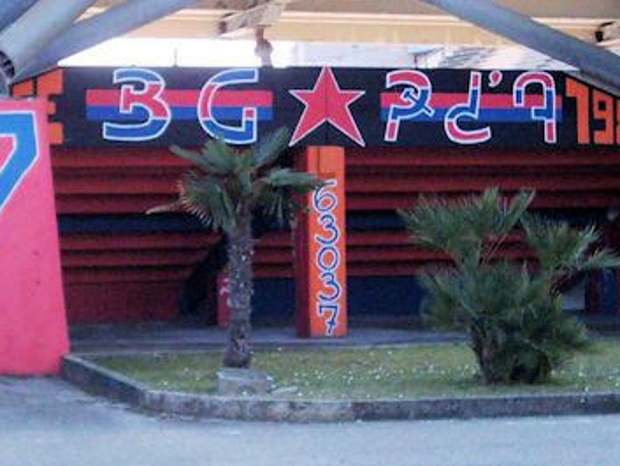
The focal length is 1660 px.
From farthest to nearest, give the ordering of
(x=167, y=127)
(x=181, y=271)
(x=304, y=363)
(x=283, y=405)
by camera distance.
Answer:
(x=181, y=271) > (x=167, y=127) > (x=304, y=363) > (x=283, y=405)

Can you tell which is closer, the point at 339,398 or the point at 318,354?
the point at 339,398

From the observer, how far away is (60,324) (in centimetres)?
1825

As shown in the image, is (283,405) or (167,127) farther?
(167,127)

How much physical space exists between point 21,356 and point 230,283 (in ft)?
9.12

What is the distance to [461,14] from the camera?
78.7ft

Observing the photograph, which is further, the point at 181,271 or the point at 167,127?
the point at 181,271

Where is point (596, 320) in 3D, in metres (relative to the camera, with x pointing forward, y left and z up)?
(27.78, -4.75, -1.46)

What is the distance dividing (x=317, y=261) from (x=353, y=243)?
4.57m

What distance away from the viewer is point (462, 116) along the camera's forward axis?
24.8m

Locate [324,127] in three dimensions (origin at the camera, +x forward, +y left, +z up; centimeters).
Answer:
(2400, -20, 152)

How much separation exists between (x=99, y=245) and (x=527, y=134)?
7.31 m

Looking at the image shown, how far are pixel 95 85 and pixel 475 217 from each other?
9.12m

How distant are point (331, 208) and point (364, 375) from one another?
7201 mm

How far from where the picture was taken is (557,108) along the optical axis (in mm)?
25249

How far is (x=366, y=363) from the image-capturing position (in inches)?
734

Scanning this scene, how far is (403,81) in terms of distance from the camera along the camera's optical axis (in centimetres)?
2441

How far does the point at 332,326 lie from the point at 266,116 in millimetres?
3166

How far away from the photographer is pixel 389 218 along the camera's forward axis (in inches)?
1113

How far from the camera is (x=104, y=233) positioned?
2715 centimetres

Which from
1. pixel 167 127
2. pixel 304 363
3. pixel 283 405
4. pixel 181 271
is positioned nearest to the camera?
pixel 283 405

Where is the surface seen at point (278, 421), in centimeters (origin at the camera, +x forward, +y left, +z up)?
(1428, 27, -160)

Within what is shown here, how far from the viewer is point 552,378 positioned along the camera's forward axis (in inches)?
635
